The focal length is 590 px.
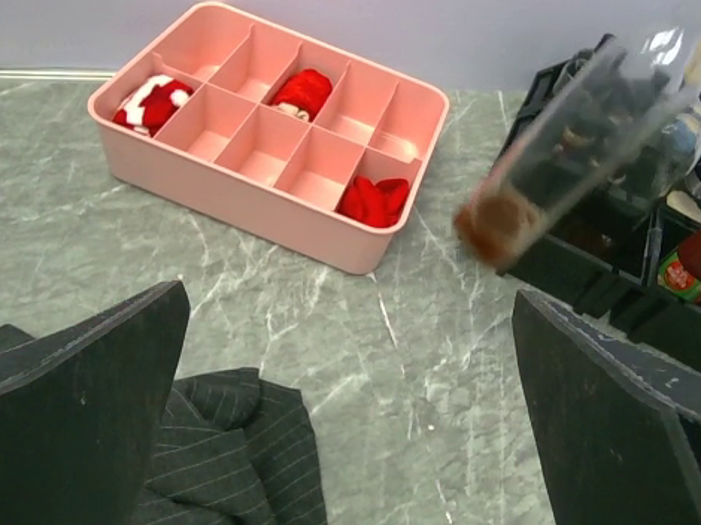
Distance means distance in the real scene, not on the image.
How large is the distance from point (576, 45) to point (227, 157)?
530mm

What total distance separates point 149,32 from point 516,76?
49.1cm

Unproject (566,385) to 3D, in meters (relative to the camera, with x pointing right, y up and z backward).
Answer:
(0.040, -0.023, -0.108)

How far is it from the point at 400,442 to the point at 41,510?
1.385 ft

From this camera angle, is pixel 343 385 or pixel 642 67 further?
pixel 343 385

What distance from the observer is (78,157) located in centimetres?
59.1

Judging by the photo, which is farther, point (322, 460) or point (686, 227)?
point (686, 227)

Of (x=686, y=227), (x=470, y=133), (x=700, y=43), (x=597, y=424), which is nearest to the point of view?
(x=597, y=424)

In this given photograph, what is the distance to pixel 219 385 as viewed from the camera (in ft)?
1.449

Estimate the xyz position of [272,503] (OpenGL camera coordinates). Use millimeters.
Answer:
(-55, -170, -425)

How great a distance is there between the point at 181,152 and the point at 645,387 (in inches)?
18.92

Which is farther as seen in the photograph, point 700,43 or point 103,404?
point 700,43

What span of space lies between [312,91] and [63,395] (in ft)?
1.897

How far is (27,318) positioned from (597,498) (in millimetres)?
493

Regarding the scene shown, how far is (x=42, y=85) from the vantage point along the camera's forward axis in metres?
0.638

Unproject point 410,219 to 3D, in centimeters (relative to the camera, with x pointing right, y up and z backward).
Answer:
(6.6, 4.7, -63.4)

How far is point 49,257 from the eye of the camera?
0.520 m

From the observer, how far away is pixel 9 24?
2.022ft

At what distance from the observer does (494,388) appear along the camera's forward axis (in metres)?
0.533

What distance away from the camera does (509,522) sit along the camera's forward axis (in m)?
0.466

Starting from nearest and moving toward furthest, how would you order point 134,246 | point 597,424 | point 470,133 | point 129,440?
1. point 597,424
2. point 129,440
3. point 134,246
4. point 470,133

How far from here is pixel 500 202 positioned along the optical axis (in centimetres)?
40.0

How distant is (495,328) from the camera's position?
1.878 ft
